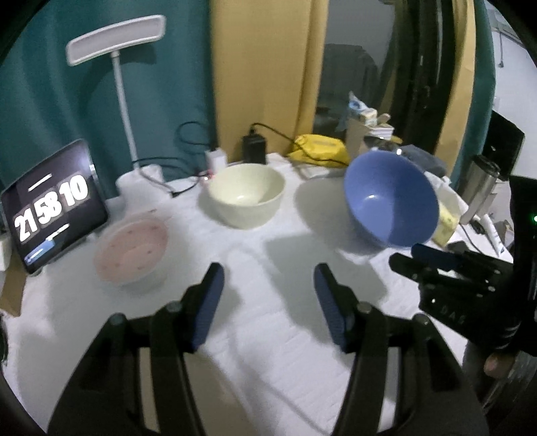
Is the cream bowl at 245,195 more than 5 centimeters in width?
yes
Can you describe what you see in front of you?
A white table holds a blue container lying on its side, some light-coloured bowls or cups, a lamp and a screen with digits, with dark gripper fingers reaching in from the bottom.
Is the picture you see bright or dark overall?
Bright overall
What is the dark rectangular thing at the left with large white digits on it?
A screen showing a clock
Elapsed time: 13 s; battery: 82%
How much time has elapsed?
13 s
